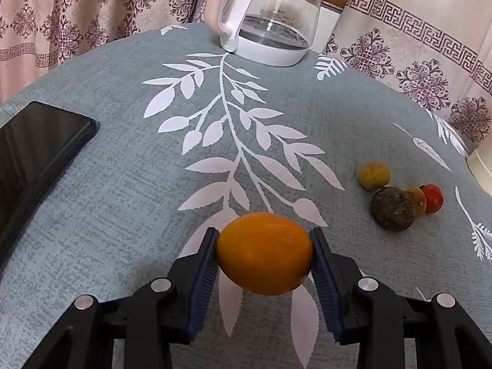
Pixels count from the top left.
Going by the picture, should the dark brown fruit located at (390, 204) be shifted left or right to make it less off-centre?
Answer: Left
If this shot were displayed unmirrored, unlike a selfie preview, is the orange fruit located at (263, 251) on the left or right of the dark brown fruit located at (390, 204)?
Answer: Left
